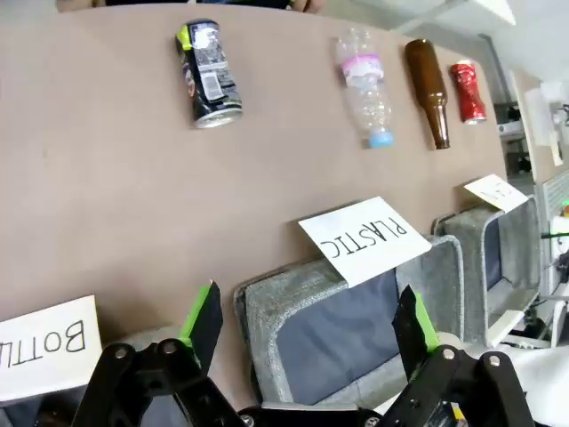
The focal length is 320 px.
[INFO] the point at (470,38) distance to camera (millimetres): 2217
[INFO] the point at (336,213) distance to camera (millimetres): 370
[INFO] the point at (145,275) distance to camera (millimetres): 305
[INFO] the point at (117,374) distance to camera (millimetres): 82
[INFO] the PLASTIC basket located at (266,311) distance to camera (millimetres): 281
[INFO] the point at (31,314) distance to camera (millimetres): 236
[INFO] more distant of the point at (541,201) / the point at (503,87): point at (503,87)
